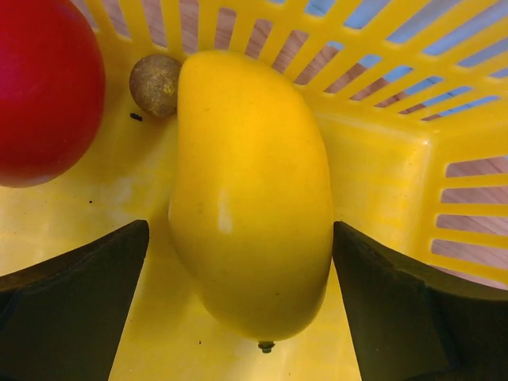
Right now, the small tan fruit near [154, 75] is 79 mm from the gripper tips.
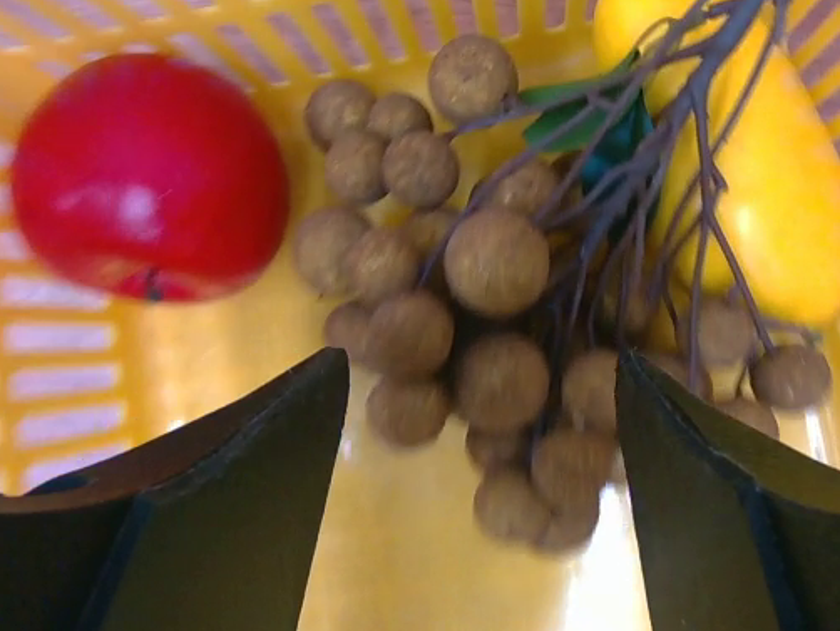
Right now, the red fruit near [149, 184] is 105 mm from the gripper tips.
